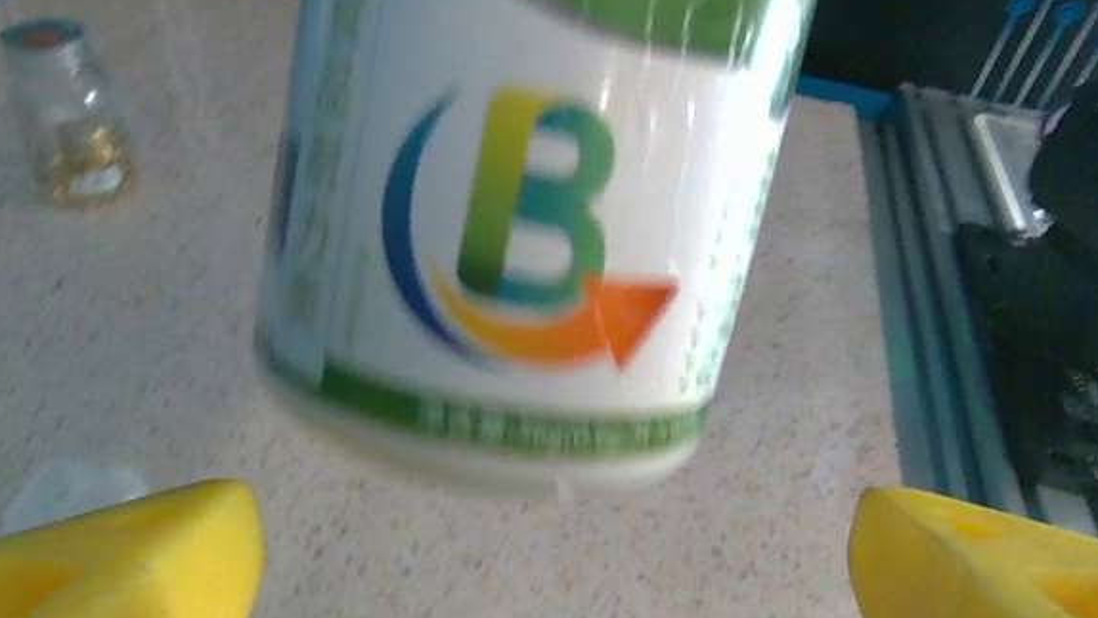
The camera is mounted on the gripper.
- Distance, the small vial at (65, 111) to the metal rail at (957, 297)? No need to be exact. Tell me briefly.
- Estimated: 20 inches.
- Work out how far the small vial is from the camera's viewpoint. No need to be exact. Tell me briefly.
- Depth: 15 inches.
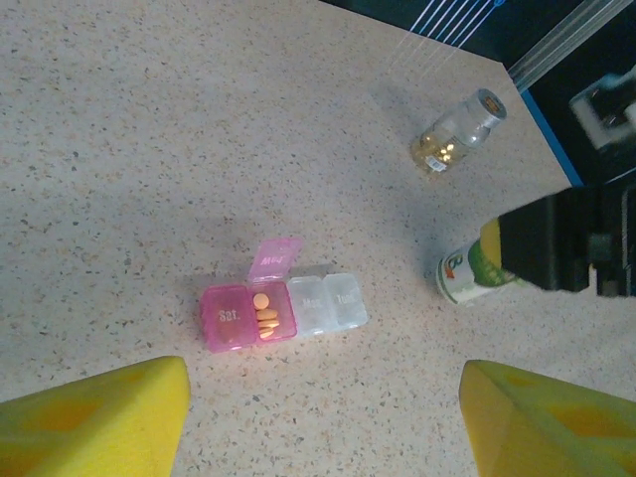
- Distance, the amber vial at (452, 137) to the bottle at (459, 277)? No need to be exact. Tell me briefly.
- Estimated: 6 inches.
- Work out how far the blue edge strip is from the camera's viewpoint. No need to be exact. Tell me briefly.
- Depth: 27 inches.
